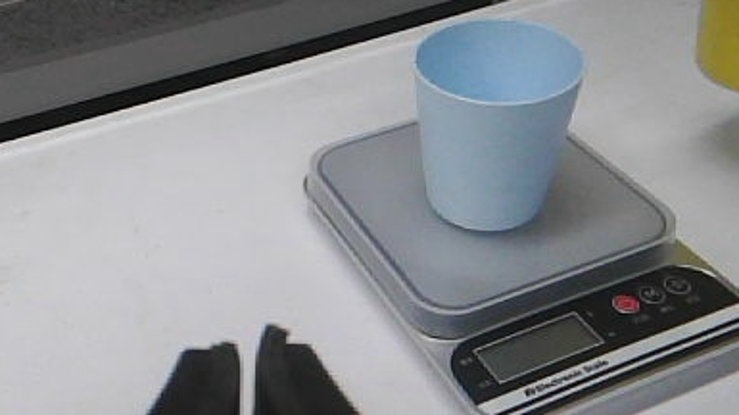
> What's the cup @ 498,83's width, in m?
0.064 meters
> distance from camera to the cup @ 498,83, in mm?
463 millimeters
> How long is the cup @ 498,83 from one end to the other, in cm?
10.0 centimeters
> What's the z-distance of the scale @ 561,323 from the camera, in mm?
430 millimeters
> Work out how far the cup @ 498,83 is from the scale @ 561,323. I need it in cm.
11.9 centimeters
